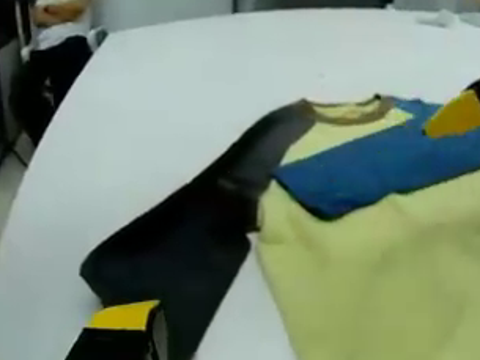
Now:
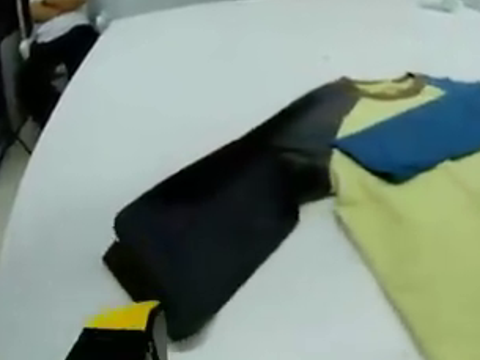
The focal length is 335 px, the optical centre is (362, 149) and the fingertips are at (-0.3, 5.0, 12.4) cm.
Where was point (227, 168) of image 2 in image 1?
[198, 195]
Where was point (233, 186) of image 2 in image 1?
[199, 213]
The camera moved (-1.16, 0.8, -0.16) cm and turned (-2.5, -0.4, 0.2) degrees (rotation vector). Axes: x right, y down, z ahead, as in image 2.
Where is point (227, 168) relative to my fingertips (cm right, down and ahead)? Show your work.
Match in image 1: (198, 195)
Lens distortion: too large to triangulate
Depth ≈ 28.2 cm
Right of the camera ≈ -12.1 cm
Down from the camera ≈ 1.7 cm
Offset = (right, down, depth) - fingertips = (-12.1, 1.7, 28.2) - (-0.3, 5.0, 12.4) = (-11.8, -3.3, 15.8) cm
Between the fingers? no
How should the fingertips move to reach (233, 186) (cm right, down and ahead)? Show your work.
Match in image 1: (199, 213)
Lens distortion: too large to triangulate
Depth ≈ 27.2 cm
Right of the camera ≈ -11.1 cm
Down from the camera ≈ 3.1 cm
Offset = (right, down, depth) - fingertips = (-11.1, 3.1, 27.2) - (-0.3, 5.0, 12.4) = (-10.8, -1.9, 14.8) cm
Between the fingers? no
